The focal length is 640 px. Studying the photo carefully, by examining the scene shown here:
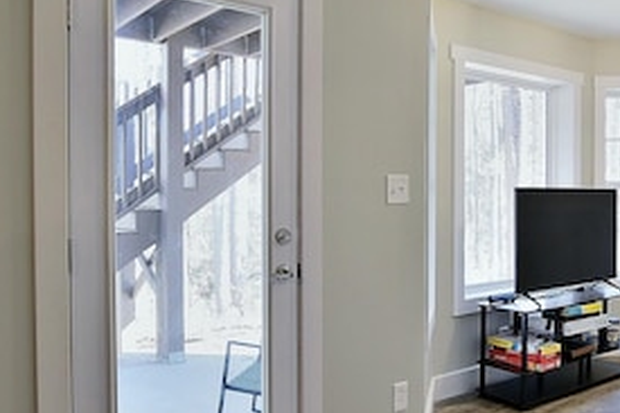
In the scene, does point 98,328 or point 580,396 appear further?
point 580,396

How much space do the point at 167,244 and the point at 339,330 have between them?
0.80m

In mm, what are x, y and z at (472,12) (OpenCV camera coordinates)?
(1049, -1234, 3932)

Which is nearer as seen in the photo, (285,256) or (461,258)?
(285,256)

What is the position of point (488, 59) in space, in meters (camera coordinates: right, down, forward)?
(1.17, -0.95, 3.98)

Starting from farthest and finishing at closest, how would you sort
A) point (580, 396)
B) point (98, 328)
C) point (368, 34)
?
point (580, 396) → point (368, 34) → point (98, 328)

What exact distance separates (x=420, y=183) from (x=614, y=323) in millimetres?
2172

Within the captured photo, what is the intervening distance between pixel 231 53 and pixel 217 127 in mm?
280

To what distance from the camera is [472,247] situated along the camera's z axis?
4.17 meters

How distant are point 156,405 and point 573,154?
3483mm

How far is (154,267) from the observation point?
7.48ft

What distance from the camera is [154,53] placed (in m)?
2.27

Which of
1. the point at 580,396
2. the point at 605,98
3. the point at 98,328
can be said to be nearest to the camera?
the point at 98,328

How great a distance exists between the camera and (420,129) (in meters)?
2.87

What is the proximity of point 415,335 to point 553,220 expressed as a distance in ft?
5.03

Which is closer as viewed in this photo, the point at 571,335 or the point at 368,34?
the point at 368,34

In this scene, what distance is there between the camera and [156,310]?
89.9 inches

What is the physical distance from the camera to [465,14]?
12.8 feet

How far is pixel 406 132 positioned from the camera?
2.82 m

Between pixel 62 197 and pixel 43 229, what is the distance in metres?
0.11

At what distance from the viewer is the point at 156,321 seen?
2.28 metres

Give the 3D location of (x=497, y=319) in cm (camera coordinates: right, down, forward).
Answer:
(127, 76, 412)

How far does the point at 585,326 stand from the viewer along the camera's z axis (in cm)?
384
